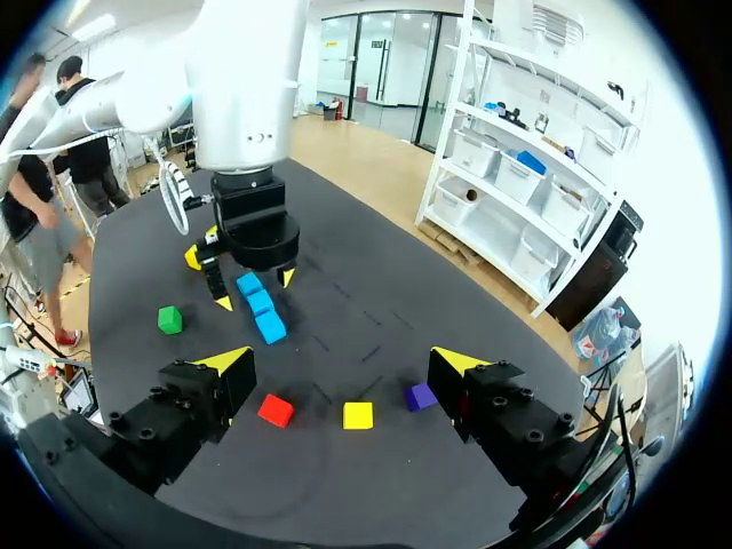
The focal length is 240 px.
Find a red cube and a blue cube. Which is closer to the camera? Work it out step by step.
Red cube: at (276, 411), depth ≈ 22.3 cm
Blue cube: at (270, 325), depth ≈ 29.9 cm
Compare the depths: 22.3 < 29.9
Closer: red cube
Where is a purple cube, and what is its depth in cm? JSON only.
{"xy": [420, 397], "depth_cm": 24.7}
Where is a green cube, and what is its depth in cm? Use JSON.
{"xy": [168, 315], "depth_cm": 27.9}
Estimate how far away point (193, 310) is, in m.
0.324
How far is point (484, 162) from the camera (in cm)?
115.0
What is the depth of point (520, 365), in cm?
30.7
